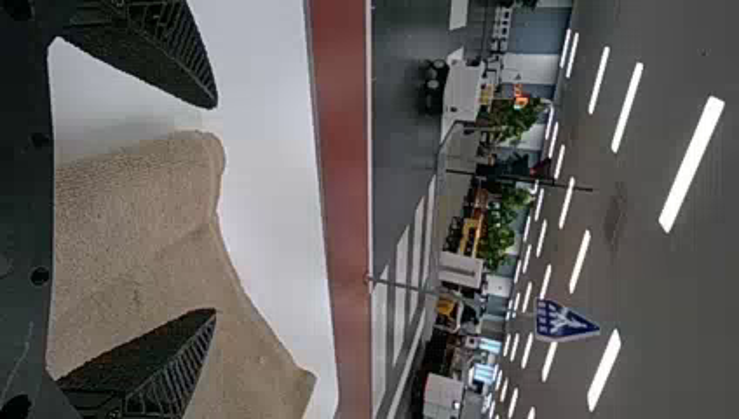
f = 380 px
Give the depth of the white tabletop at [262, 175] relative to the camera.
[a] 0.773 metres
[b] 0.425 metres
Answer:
b
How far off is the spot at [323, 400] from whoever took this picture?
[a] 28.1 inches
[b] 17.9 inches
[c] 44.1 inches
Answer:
a
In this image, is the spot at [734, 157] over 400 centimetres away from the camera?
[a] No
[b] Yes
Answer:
a
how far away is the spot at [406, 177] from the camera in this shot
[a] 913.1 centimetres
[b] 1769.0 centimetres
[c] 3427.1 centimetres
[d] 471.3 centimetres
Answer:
d
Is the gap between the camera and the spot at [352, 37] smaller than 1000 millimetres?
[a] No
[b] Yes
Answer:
a
